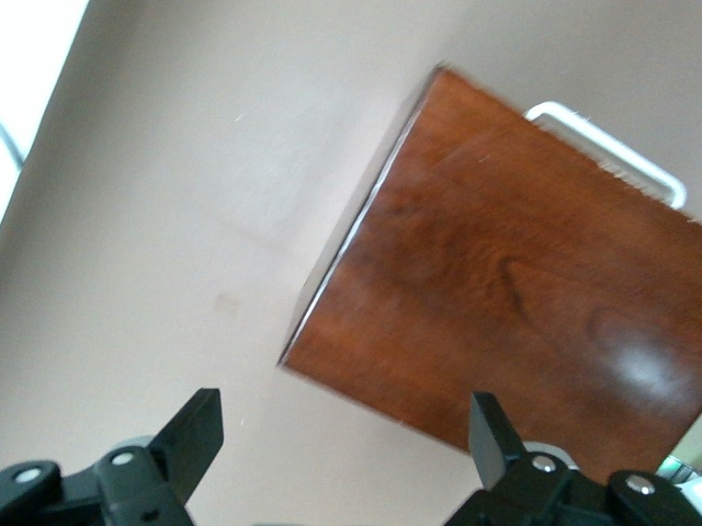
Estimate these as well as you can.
Would the box near (646, 372) be farther from the viewpoint than pixel (273, 110)?
Answer:
No
Distance of pixel (671, 147) from the lens (cm)?
Answer:
51.3 centimetres
Pixel (624, 134) vs pixel (436, 484): is the first one nearer the camera?
Answer:
Yes
